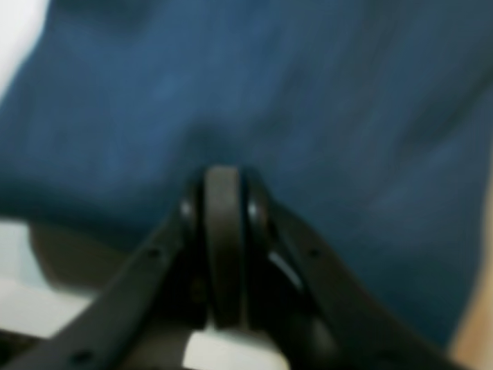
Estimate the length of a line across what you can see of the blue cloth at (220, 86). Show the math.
Actual size ~ 20.4 cm
Opposite edges: (41, 35), (489, 163)
Apparent size = sqrt((489 - 41)**2 + (163 - 35)**2) = 466 px
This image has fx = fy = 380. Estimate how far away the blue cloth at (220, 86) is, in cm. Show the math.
Distance from the camera = focal length * actual size / apparent size = 380 * 20.4 / 466 = 16.6 cm
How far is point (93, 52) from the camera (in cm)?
16.3
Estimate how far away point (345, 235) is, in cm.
15.3
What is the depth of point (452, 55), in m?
0.168
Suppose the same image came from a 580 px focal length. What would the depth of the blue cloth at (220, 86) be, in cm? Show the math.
Distance from the camera = focal length * actual size / apparent size = 580 * 20.4 / 466 = 25.4 cm
